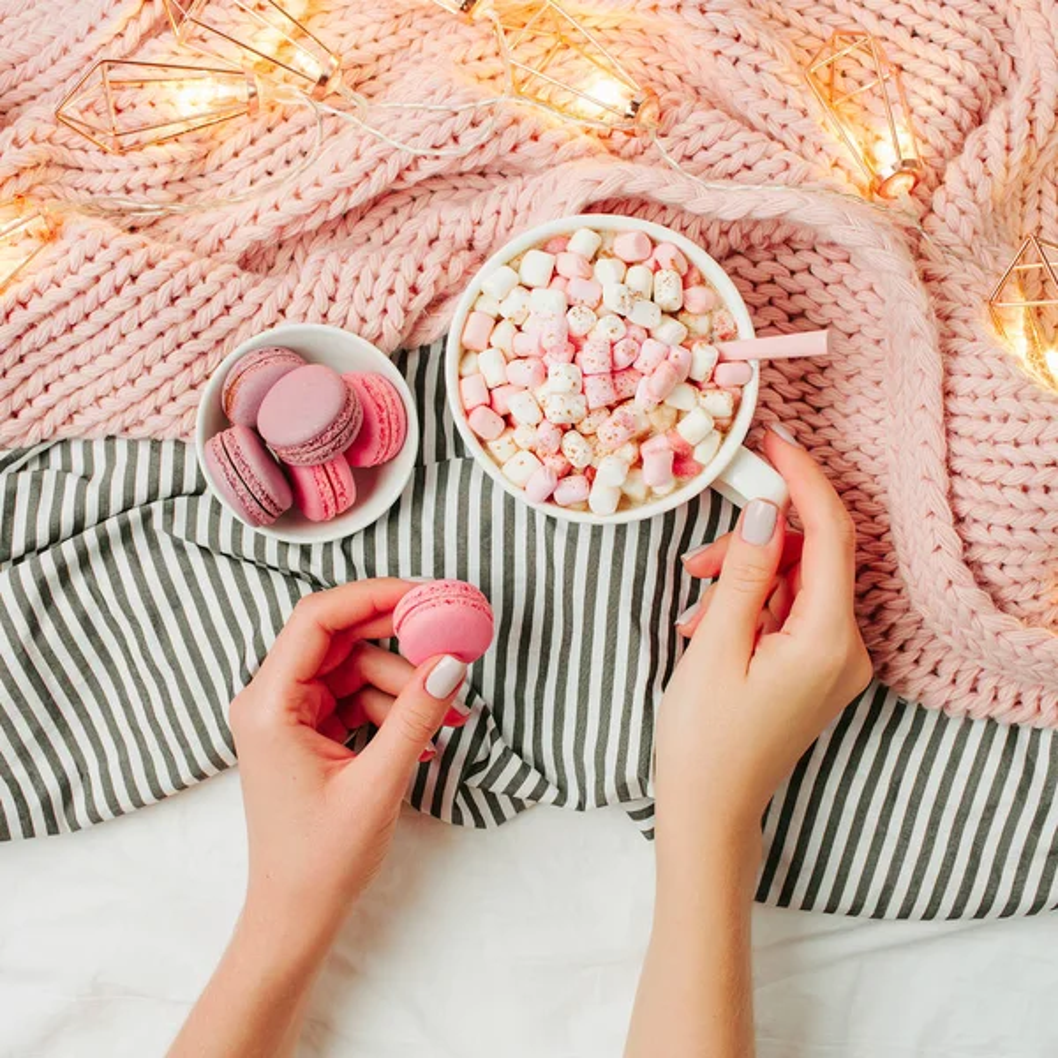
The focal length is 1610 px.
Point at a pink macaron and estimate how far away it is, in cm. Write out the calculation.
Location: (309, 417)
Edges: (272, 450), (344, 383)
Span in the image = sqrt((344 - 272)**2 + (450 - 383)**2) = 98 px
Physical span ~ 4.0 cm
Distance from the camera = focal length * physical span / span in the image = 1610 * 4.0 / 98 = 65.7 cm
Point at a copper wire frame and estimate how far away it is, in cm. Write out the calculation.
Location: (143, 78)
Edges: (55, 111), (256, 90)
Span in the image = sqrt((256 - 55)**2 + (111 - 90)**2) = 202 px
Physical span ~ 9.2 cm
Distance from the camera = focal length * physical span / span in the image = 1610 * 9.2 / 202 = 73.3 cm
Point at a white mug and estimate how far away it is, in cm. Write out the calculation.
Location: (730, 454)
Edges: (491, 260), (783, 503)
Span in the image = sqrt((783 - 491)**2 + (503 - 260)**2) = 380 px
Physical span ~ 16.0 cm
Distance from the camera = focal length * physical span / span in the image = 1610 * 16.0 / 380 = 67.8 cm
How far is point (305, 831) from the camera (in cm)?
66.8
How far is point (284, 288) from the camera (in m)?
0.723
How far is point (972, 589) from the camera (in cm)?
69.2
